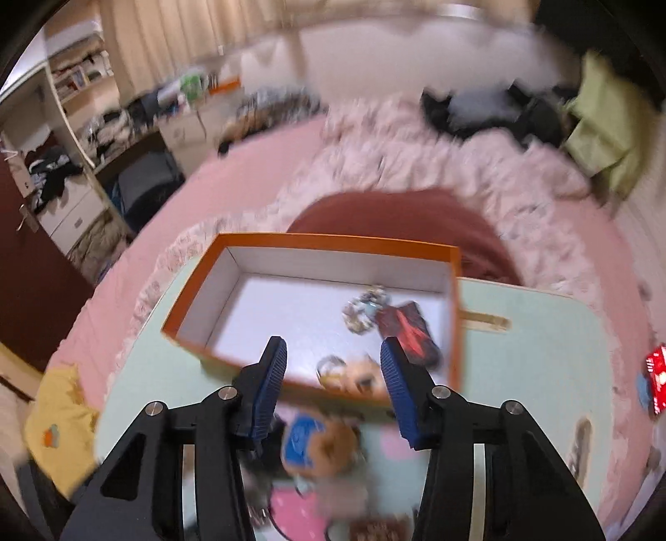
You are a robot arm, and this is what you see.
**Question:** Tell me the distance from the camera to the spot at (410, 329). In cm, please.
**Answer:** 20

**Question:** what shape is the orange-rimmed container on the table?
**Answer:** it's rectangular with low, straight sides.

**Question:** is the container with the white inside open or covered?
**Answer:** open at the top

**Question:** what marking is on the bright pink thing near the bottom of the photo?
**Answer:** it has small light polka dots on it.

